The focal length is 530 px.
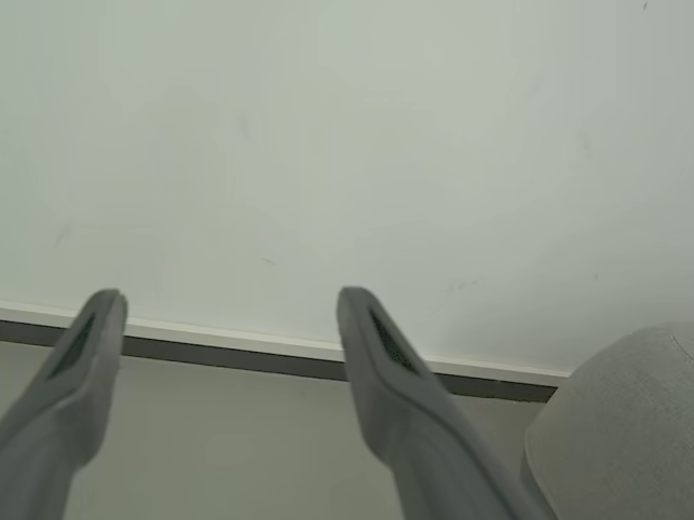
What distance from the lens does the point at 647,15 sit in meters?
0.671

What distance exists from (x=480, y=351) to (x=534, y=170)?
310 mm

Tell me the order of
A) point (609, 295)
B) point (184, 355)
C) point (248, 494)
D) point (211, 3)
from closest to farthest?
point (211, 3)
point (248, 494)
point (184, 355)
point (609, 295)

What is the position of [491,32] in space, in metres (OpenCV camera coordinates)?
(0.157, -0.254, 0.635)

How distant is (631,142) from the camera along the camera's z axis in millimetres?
760

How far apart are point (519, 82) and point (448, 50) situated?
10.1 cm

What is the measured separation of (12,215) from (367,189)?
45.6cm

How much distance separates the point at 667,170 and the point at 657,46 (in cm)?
17.7

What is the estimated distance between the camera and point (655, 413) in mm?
571

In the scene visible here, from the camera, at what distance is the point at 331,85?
0.617 m

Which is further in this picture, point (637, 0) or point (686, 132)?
point (686, 132)

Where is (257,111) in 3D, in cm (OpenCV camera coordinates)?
(-10.3, -17.4, 60.7)

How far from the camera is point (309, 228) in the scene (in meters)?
0.709

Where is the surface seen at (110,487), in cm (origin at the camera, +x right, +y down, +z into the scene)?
(-27.2, 26.9, 56.9)

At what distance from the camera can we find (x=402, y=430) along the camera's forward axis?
8.2 cm

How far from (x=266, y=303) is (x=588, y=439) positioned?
0.412m

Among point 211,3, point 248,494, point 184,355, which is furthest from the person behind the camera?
point 184,355

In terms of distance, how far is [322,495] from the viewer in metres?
0.676

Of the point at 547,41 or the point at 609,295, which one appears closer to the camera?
the point at 547,41

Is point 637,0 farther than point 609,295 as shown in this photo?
No

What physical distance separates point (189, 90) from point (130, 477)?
46.5 centimetres

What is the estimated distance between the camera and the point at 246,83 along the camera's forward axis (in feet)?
1.929

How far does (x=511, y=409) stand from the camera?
0.957 m
